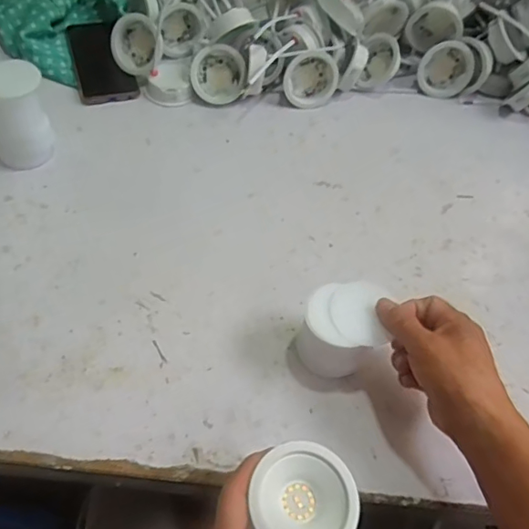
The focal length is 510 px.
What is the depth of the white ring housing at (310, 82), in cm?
68.0
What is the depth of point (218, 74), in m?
0.661
